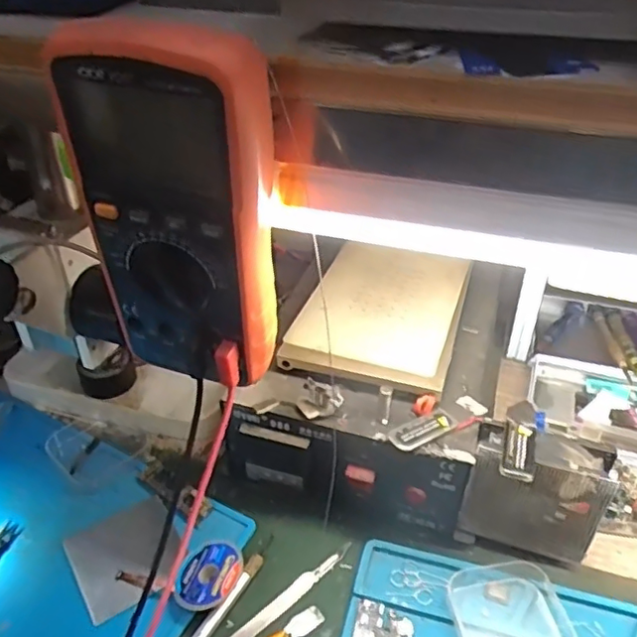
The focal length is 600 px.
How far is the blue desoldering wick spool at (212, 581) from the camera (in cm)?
37.9
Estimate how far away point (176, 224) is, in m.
0.263
